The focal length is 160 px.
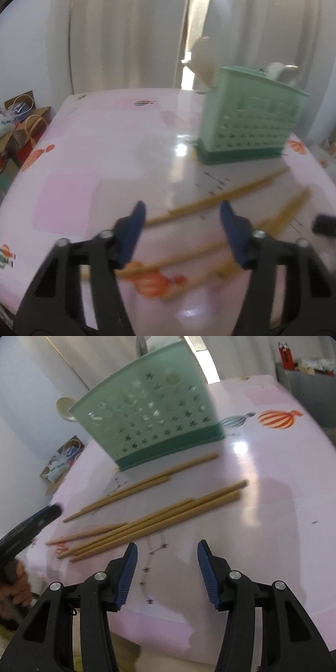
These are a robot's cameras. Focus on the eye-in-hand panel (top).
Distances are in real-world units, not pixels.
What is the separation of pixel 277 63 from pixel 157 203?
308 mm

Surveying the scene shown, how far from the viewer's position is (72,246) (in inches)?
2.67

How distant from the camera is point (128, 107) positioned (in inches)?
13.77

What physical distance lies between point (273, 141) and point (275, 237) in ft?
0.575

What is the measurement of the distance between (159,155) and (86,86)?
1117 millimetres

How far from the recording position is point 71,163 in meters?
0.206

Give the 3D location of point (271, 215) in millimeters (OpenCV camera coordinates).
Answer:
(130, 62, 164)

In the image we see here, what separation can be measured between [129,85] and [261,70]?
39.38 inches

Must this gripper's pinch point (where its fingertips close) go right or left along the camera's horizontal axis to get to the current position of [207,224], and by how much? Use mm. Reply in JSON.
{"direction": "right", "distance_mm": 29}

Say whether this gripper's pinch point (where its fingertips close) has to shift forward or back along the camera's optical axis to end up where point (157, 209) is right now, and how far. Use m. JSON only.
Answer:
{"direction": "forward", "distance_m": 0.038}

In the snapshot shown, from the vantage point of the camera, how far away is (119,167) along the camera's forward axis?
210mm

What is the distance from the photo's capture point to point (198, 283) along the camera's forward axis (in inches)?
4.42

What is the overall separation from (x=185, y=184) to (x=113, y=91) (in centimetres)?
41.0

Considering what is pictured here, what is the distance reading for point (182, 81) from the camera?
106.7 cm

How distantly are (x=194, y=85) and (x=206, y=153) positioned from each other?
41.78 inches

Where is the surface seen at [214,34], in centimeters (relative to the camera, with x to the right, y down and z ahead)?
(29.9, -93.8, 78.4)

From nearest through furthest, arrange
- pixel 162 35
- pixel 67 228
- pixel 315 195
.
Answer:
1. pixel 67 228
2. pixel 315 195
3. pixel 162 35

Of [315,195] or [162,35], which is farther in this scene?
[162,35]

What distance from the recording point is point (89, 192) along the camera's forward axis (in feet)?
0.576

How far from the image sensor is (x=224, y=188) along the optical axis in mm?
194

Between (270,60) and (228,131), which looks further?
(270,60)

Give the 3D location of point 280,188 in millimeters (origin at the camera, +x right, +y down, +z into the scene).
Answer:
(170, 33, 196)

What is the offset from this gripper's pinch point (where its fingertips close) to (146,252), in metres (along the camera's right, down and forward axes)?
(-0.034, 0.046, 0.003)

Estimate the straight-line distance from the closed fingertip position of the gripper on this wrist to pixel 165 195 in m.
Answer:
0.055

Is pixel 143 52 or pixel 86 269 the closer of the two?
pixel 86 269

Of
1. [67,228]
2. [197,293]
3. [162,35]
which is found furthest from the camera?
[162,35]

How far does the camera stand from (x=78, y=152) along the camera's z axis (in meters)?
0.225
